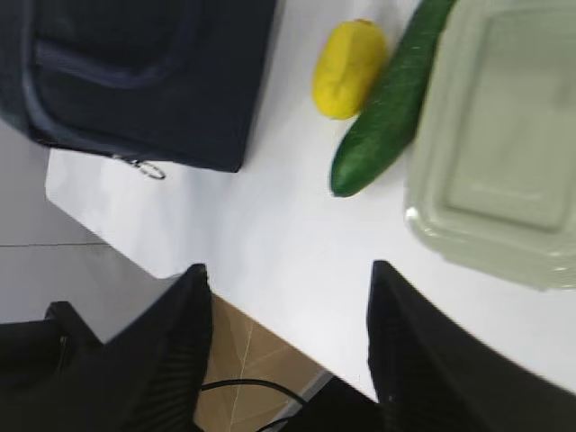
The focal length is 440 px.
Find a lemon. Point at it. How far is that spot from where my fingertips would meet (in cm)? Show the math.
Where the fingertips would meet: at (285, 292), depth ≈ 12.1 cm
Lemon: at (355, 54), depth ≈ 29.5 cm
Ahead = object depth − fingertip depth = 29.5 − 12.1 = 17.4 cm
Right of the fingertips ≈ 4.4 cm
Down from the fingertips ≈ -12.2 cm
Total distance = √(ahead² + right² + down²) = √(17.4² + 4.4² + (-12.2)²) = 21.7 cm
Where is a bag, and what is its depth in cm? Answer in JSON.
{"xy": [132, 81], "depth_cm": 30.7}
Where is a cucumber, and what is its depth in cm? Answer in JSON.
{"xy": [384, 128], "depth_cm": 27.6}
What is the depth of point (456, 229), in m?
0.217
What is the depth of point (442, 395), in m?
0.067
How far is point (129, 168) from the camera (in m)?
0.572
